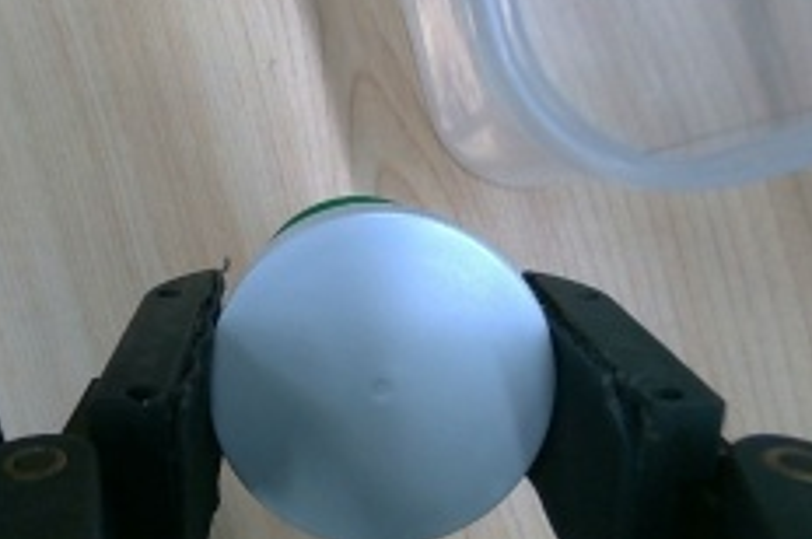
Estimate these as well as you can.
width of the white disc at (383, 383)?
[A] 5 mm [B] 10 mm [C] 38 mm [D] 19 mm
[C] 38 mm
